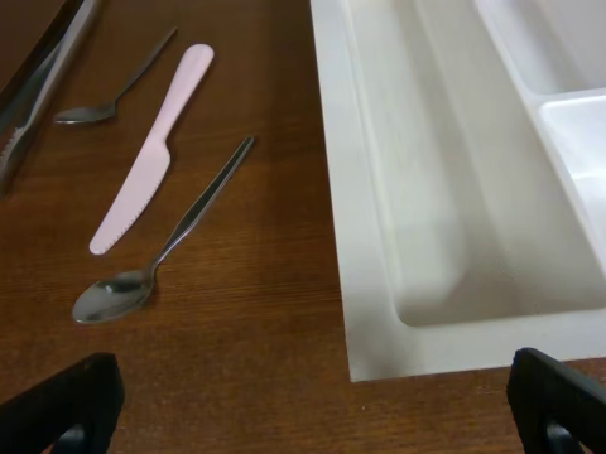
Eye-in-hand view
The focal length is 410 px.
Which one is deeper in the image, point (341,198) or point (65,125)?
point (65,125)
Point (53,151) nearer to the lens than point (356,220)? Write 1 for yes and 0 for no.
0
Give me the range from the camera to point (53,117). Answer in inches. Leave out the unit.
11.8
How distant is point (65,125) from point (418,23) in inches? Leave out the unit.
10.4
